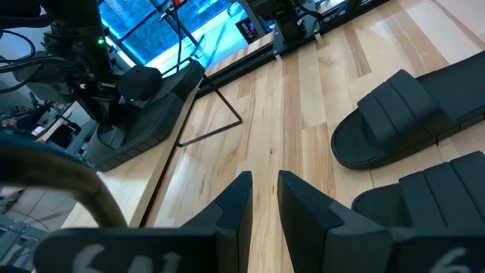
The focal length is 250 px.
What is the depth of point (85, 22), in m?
0.293
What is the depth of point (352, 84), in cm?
42.8
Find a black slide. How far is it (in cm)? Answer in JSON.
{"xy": [414, 111], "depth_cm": 25.9}
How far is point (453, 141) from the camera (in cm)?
27.3
